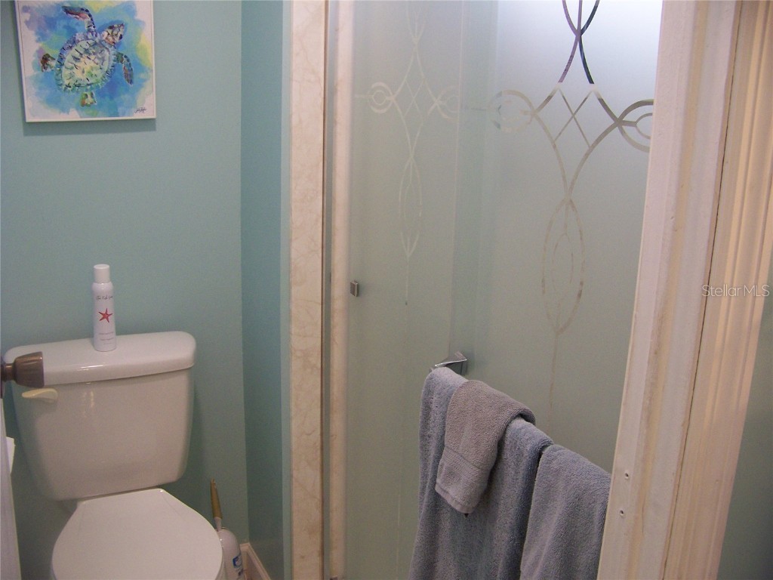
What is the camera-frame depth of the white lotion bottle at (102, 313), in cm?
188.5
